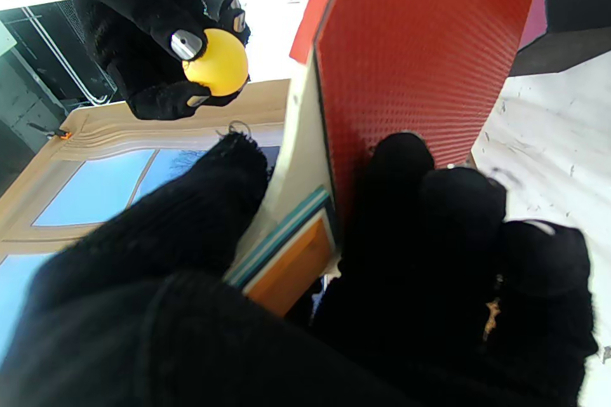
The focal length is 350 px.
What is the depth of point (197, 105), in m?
0.218
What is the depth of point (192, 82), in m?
0.211
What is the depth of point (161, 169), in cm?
81.0
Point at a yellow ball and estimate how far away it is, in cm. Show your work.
Location: (218, 69)
Edges: (204, 86), (236, 39)
Span in pixels = sqrt((236 - 204)**2 + (86 - 39)**2) = 57 px
Real span ~ 3.6 cm
Depth = focal length * real span / span in pixels = 350 * 3.6 / 57 = 22.1 cm
